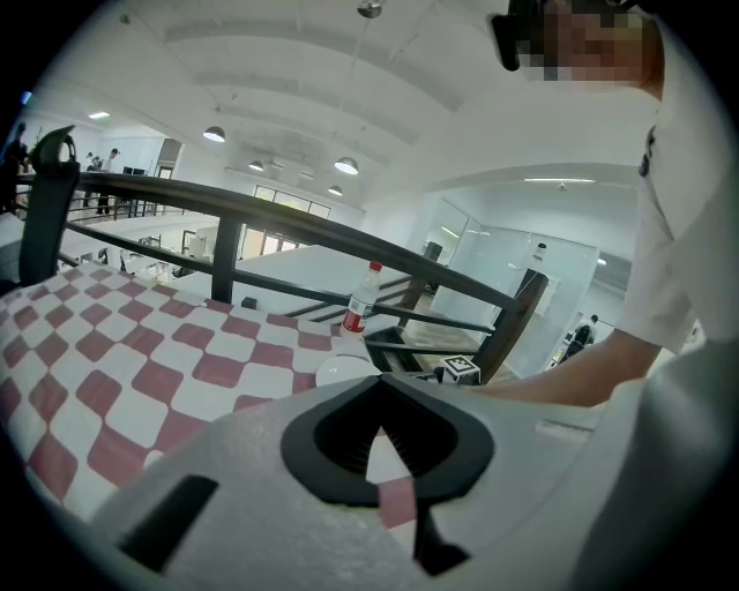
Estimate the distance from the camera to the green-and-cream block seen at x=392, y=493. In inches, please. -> green-and-cream block not found
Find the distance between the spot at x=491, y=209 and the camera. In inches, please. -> 137.9
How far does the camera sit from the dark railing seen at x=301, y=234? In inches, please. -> 19.0
